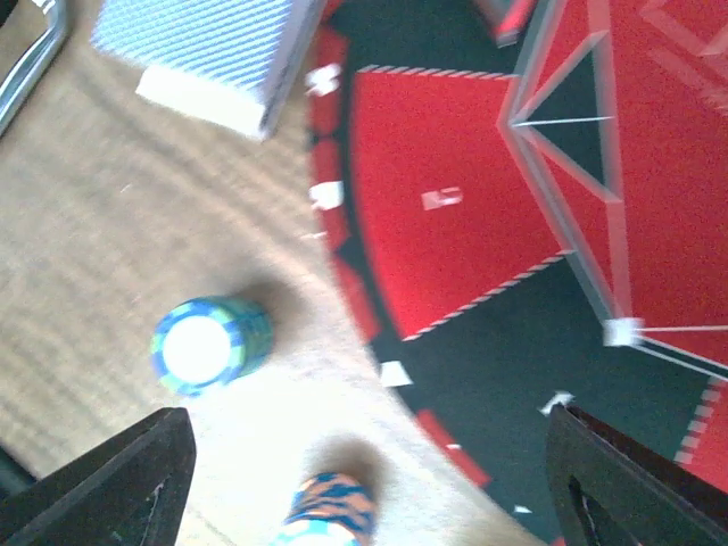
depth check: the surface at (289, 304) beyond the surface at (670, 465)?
yes
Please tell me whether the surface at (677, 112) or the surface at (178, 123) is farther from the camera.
the surface at (178, 123)
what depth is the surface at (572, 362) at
approximately 206 millimetres
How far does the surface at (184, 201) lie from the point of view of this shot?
approximately 234 millimetres
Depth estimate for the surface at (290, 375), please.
approximately 224 millimetres
